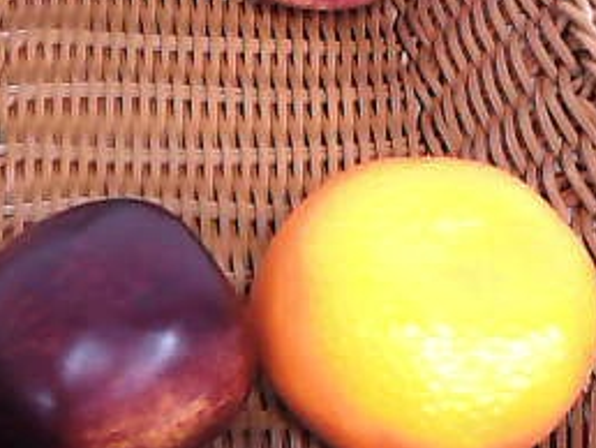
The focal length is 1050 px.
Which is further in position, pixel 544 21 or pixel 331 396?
pixel 544 21

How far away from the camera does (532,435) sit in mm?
228

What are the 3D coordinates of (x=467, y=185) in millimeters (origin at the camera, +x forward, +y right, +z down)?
(242, 37, -8)

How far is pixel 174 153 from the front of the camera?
0.307 m

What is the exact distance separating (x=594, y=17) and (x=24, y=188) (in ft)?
0.525

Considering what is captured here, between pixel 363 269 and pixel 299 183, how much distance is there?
89mm

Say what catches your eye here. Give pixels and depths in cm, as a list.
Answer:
- orange fruit (426, 317): 22.0 cm
- dark red apple (91, 345): 20.0 cm

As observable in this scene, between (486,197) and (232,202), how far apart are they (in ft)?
0.290

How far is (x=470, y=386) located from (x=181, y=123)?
13.5 cm

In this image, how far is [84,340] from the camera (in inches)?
7.87

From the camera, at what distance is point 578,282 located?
0.233 metres

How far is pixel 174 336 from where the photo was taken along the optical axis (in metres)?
0.208

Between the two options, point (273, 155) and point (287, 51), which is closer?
point (273, 155)

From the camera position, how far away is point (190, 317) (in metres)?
0.211

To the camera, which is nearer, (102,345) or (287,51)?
(102,345)

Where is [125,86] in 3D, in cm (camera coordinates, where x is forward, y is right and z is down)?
(31.8, -5.2, -4.2)

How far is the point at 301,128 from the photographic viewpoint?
324mm

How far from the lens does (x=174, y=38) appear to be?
1.102 feet
